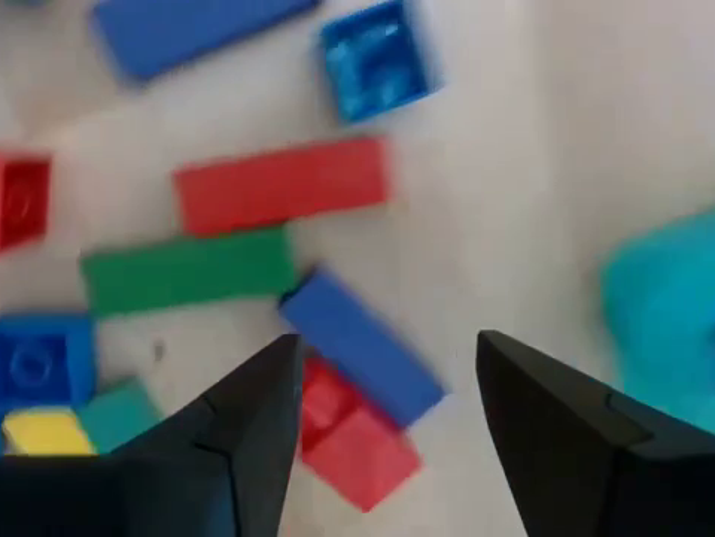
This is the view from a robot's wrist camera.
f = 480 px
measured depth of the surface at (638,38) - 19 centimeters
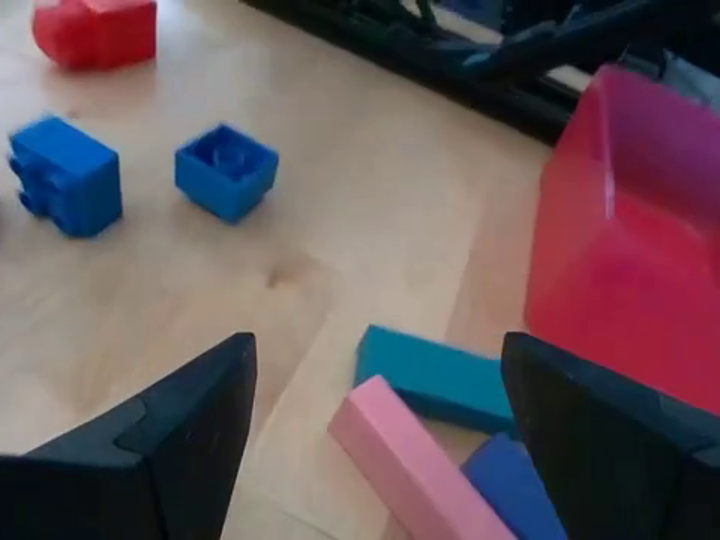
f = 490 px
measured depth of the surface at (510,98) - 34 centimeters
